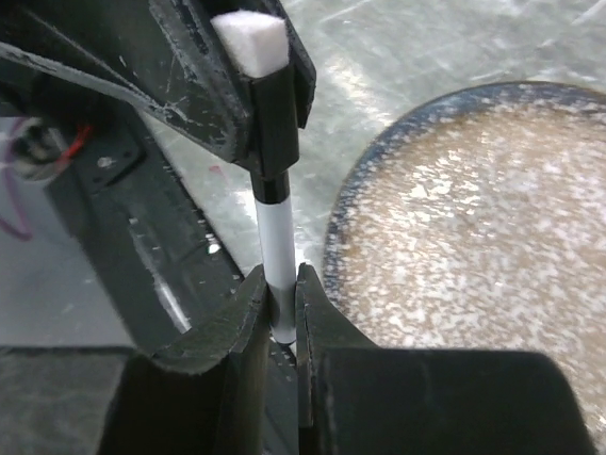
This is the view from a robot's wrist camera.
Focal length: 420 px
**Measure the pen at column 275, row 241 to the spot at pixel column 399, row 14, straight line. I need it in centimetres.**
The actual distance between the pen at column 275, row 241 and the spot at pixel column 399, row 14 is close to 31.9 cm.

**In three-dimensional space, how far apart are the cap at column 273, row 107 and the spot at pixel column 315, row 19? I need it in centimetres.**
The spot at pixel column 315, row 19 lies at a distance from the cap at column 273, row 107 of about 33.9 cm.

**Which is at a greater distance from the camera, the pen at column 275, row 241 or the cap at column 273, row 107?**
Out of the pen at column 275, row 241 and the cap at column 273, row 107, the one further from the camera is the pen.

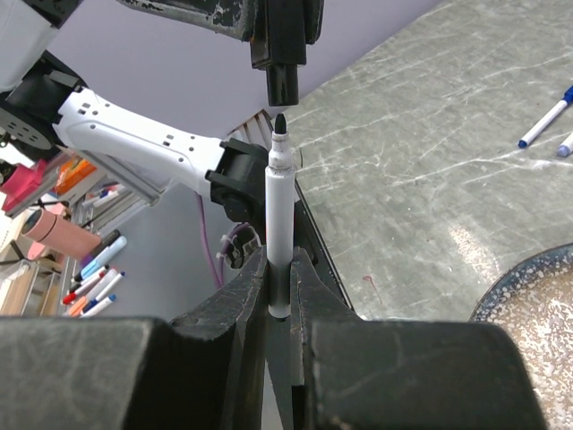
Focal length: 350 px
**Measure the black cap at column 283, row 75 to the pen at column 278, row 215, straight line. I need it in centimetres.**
The actual distance between the black cap at column 283, row 75 and the pen at column 278, row 215 is close to 4.2 cm.

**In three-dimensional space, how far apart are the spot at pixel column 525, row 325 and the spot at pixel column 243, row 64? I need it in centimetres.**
The spot at pixel column 243, row 64 lies at a distance from the spot at pixel column 525, row 325 of about 59.1 cm.

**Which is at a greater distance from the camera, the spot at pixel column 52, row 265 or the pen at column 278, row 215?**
Out of the spot at pixel column 52, row 265 and the pen at column 278, row 215, the one further from the camera is the spot at pixel column 52, row 265.

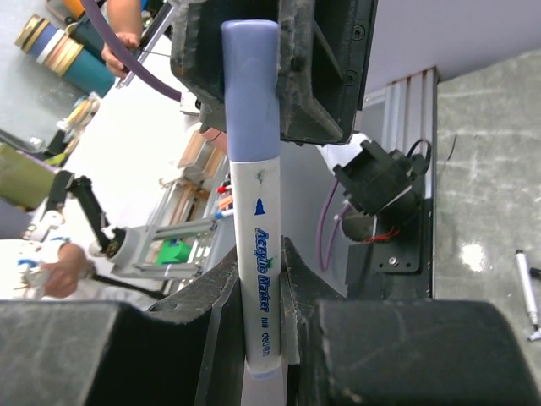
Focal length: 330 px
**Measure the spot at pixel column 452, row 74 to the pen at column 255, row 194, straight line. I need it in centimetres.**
The actual distance between the spot at pixel column 452, row 74 and the pen at column 255, row 194 is close to 66.2 cm.

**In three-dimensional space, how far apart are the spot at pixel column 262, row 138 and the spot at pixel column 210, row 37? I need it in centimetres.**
The spot at pixel column 210, row 37 lies at a distance from the spot at pixel column 262, row 138 of about 2.4 cm.

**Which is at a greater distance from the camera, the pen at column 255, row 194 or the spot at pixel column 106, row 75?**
Out of the pen at column 255, row 194 and the spot at pixel column 106, row 75, the one further from the camera is the spot at pixel column 106, row 75.

